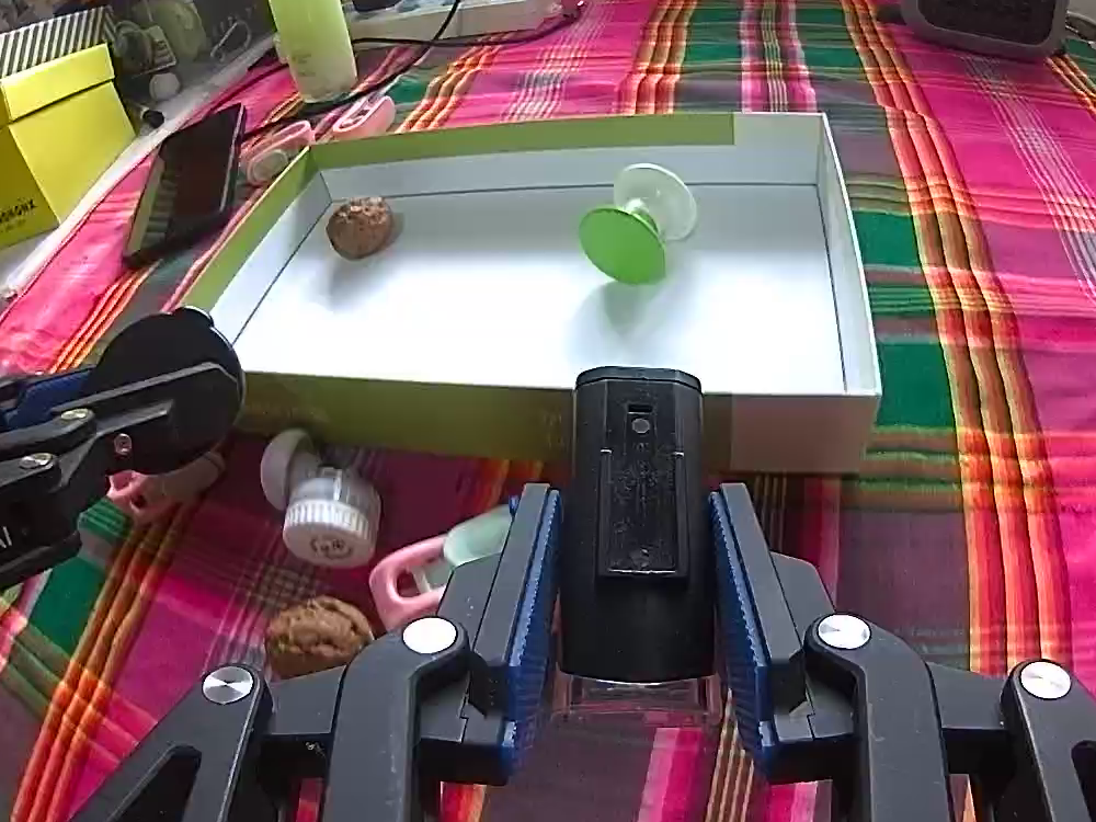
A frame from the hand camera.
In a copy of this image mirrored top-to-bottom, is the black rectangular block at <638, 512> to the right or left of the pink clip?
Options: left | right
right
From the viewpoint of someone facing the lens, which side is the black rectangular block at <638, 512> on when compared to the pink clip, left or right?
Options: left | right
left
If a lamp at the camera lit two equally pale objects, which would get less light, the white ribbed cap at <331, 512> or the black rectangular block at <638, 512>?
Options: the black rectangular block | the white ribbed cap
the white ribbed cap
